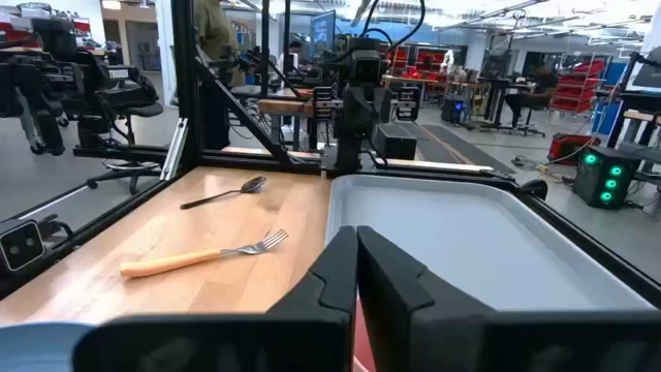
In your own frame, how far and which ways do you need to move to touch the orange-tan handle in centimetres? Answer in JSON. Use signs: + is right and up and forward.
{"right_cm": -21.8, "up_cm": -16.8, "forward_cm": 23.3}
